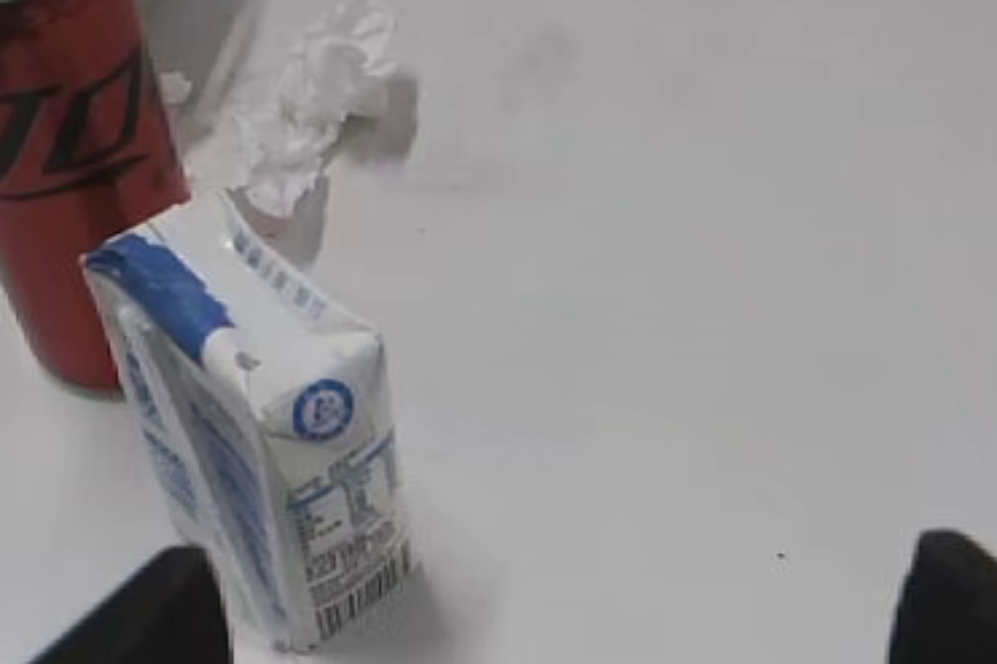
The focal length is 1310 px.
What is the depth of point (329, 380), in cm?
26.8
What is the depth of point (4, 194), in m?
0.320
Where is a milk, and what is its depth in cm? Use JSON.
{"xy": [259, 426], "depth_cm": 26.2}
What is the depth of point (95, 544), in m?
0.357
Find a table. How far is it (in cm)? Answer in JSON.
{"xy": [847, 181], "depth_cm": 46.1}
